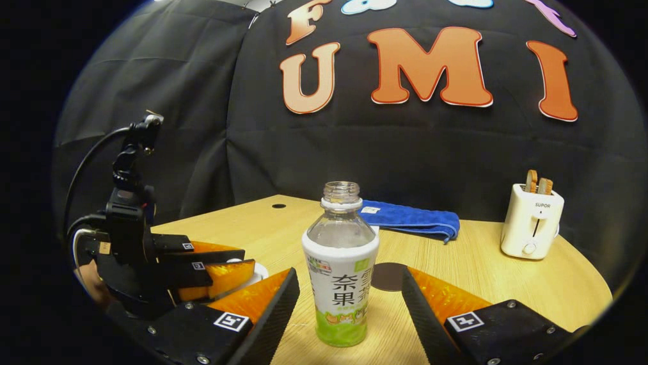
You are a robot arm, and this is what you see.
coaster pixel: (387,276)
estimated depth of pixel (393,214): 516 millimeters
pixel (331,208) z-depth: 128 millimeters
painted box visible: False
